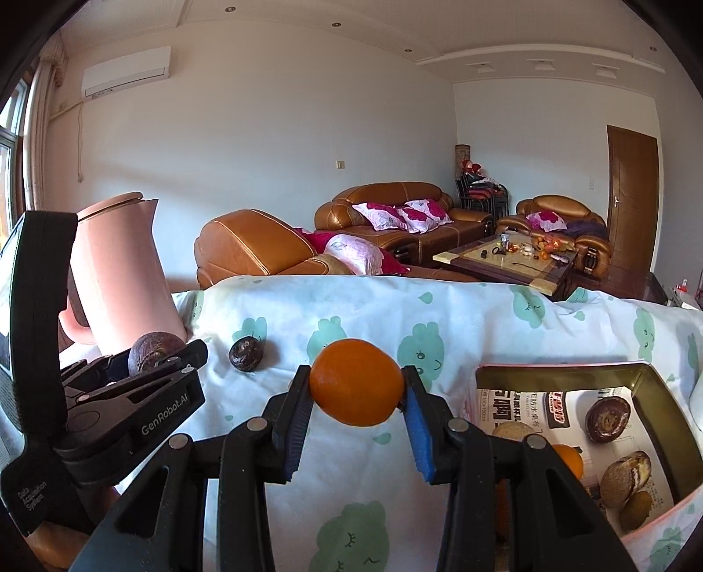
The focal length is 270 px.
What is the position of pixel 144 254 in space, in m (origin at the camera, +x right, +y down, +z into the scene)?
(-0.252, -0.058, 0.247)

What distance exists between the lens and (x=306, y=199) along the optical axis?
2.498 meters

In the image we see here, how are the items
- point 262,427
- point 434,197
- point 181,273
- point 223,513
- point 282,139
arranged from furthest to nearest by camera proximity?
1. point 434,197
2. point 282,139
3. point 181,273
4. point 262,427
5. point 223,513

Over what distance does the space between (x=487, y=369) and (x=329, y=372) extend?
0.451 feet

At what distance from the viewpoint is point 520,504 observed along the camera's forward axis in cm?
4.5

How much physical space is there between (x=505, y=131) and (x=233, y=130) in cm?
388.9

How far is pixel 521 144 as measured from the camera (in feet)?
9.996

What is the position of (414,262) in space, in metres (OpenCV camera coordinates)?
(0.500, -0.339, 2.222)

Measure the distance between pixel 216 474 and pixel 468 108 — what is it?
201.85 inches

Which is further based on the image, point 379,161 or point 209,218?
point 379,161

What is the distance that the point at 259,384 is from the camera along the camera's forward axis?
246mm

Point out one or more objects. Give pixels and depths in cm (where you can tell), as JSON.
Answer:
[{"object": "dark fruit", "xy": [246, 353], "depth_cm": 26.1}, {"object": "purple fruit", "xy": [152, 348], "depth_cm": 13.7}, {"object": "open box", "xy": [659, 396]}, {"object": "orange", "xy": [356, 382], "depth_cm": 9.9}, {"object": "kettle", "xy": [119, 273]}]

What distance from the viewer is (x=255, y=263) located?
105.8 centimetres

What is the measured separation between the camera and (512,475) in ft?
0.187

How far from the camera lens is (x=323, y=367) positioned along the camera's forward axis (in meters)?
0.103

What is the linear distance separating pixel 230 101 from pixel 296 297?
2.450m

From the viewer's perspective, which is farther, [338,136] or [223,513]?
[338,136]

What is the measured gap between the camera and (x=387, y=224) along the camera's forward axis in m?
2.282
